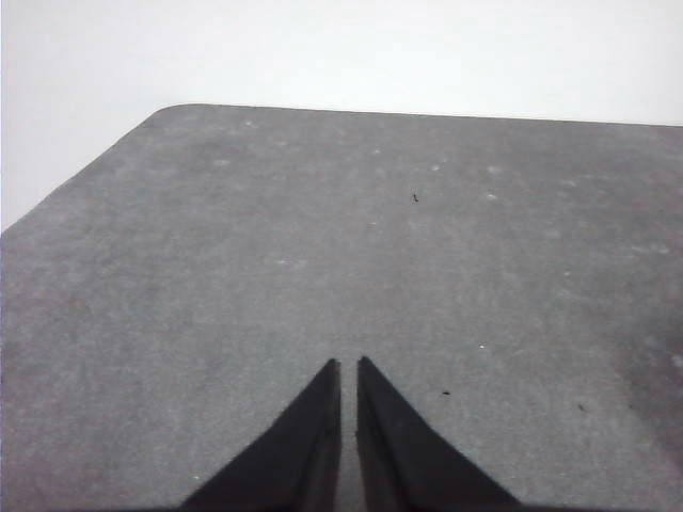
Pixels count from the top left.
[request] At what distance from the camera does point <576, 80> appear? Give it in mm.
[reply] 671mm
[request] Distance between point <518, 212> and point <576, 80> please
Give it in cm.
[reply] 33.5cm
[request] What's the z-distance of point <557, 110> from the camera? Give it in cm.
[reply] 69.5cm
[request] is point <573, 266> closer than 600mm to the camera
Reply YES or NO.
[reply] YES
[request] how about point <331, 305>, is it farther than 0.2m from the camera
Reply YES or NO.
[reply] YES
